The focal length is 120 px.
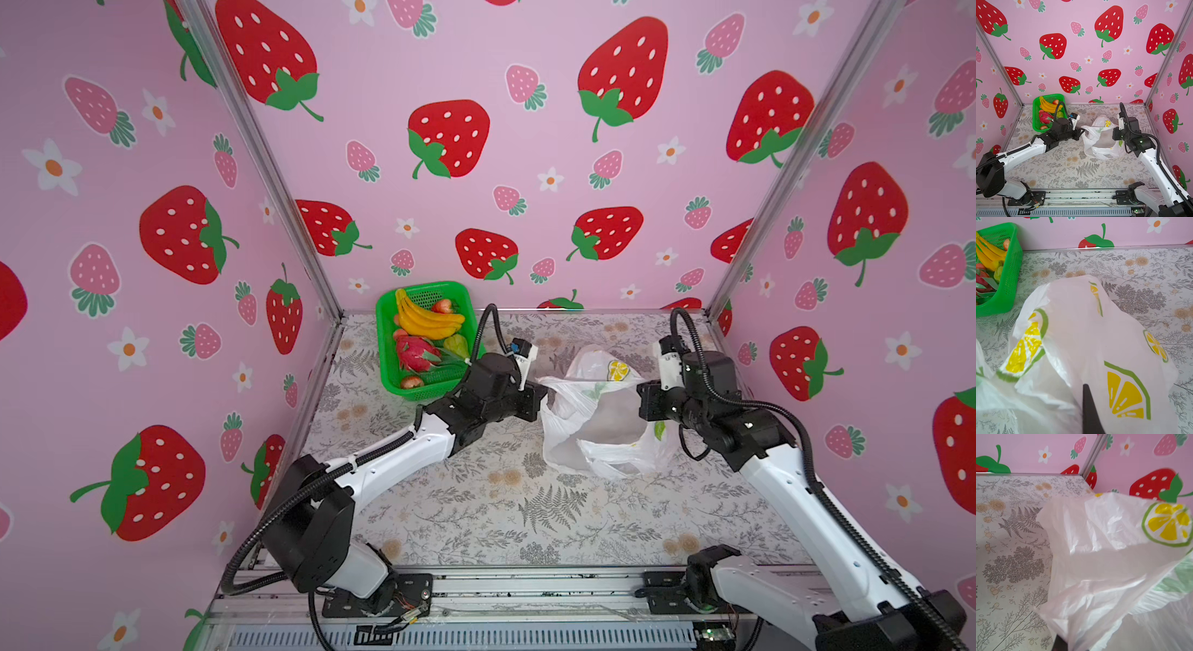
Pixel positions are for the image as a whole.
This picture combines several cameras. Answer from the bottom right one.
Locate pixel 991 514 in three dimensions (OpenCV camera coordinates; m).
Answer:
(-0.250, -0.071, 0.301)

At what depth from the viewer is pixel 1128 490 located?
0.61 metres

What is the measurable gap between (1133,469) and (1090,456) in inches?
9.14

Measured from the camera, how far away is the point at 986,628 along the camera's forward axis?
193 mm

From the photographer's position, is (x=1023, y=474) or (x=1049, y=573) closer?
(x=1049, y=573)

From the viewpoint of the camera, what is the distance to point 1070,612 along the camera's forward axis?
90 millimetres

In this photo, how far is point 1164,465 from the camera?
0.51m

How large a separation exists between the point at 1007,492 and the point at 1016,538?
0.528 feet

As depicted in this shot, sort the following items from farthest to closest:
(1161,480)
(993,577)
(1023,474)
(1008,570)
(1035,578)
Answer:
(1161,480), (1023,474), (1035,578), (1008,570), (993,577)

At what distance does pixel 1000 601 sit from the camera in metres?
0.22

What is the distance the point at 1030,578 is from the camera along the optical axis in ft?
0.90

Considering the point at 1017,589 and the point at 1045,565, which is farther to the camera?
the point at 1045,565

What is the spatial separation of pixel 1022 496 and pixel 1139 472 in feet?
1.60

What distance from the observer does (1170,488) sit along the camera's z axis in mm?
513

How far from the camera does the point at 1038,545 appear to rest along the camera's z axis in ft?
1.08

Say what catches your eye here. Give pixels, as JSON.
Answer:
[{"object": "film", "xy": [1108, 556]}]

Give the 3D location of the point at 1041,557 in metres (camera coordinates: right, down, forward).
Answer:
(-0.119, 0.039, 0.316)

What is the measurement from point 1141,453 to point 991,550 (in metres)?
0.63
